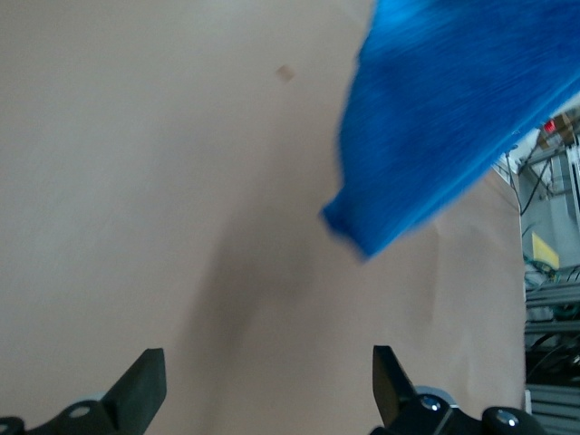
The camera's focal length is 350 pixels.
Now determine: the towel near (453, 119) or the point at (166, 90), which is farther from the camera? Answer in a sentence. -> Seen from the camera, of the towel near (453, 119) and the point at (166, 90) the further one is the point at (166, 90).
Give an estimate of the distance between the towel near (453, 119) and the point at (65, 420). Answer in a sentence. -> The direct distance between the towel near (453, 119) and the point at (65, 420) works out to 9.2 inches.
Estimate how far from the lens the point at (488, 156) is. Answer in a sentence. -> The point at (488, 156) is at a depth of 8.3 inches.
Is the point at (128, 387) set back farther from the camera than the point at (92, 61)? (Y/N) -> N
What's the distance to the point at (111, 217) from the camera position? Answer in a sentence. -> In camera coordinates, the point at (111, 217) has a depth of 13.8 inches.
